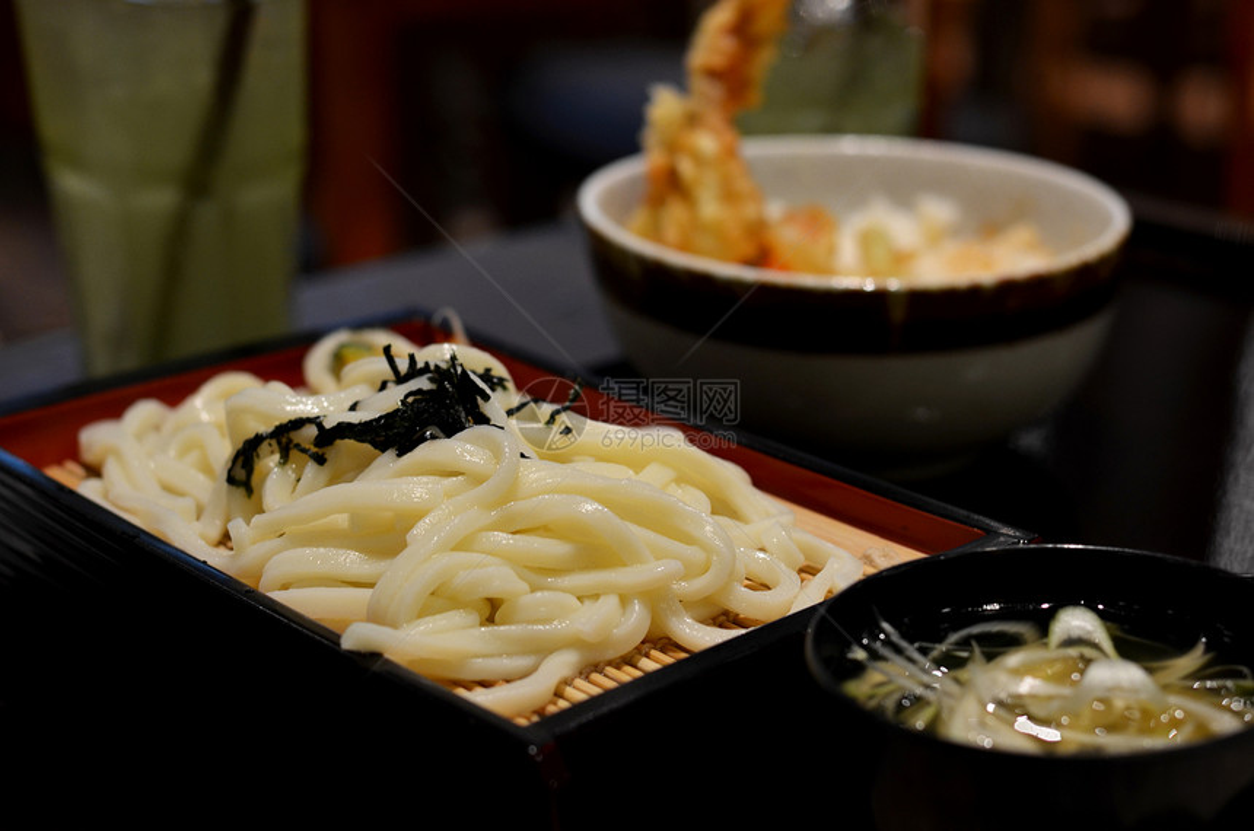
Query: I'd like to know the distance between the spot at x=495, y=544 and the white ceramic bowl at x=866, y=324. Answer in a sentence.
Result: I get 6 in.
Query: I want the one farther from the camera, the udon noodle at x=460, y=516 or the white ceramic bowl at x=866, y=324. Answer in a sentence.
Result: The white ceramic bowl is more distant.
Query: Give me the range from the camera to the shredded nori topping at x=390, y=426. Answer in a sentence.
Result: The depth is 18 in.
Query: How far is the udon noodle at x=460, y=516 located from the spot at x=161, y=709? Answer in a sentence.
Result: I get 3 in.
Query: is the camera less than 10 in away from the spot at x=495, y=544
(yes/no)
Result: no
